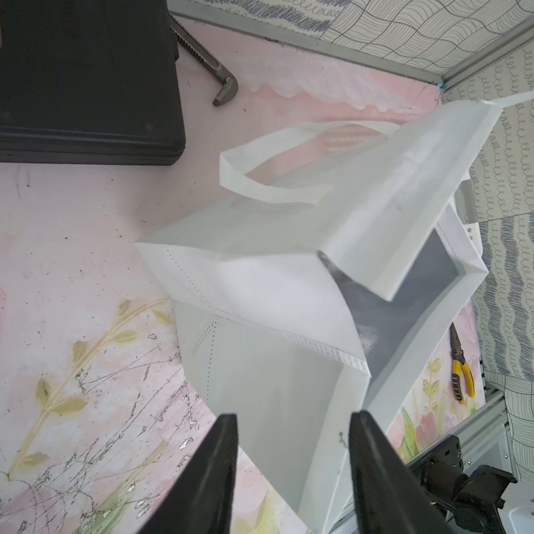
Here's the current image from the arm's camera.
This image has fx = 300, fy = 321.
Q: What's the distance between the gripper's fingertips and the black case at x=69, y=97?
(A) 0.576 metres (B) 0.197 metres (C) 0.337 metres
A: (C) 0.337 metres
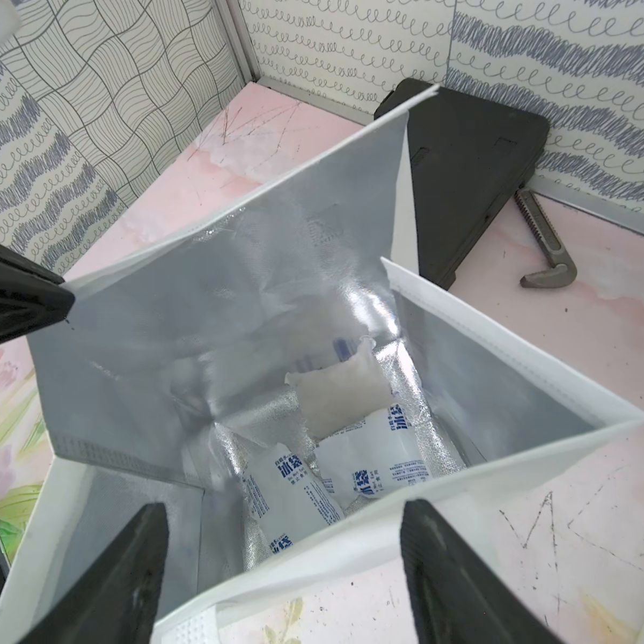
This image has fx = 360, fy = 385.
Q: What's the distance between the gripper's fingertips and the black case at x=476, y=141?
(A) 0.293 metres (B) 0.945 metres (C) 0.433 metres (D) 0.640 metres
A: (C) 0.433 metres
